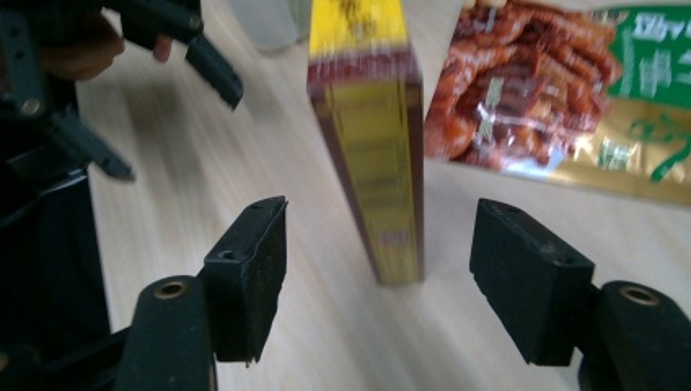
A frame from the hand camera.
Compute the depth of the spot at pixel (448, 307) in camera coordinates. Approx. 161mm
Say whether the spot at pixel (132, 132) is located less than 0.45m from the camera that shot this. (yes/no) Yes
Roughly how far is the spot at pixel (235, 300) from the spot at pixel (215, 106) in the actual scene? Approx. 225mm
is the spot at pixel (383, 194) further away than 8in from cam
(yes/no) No
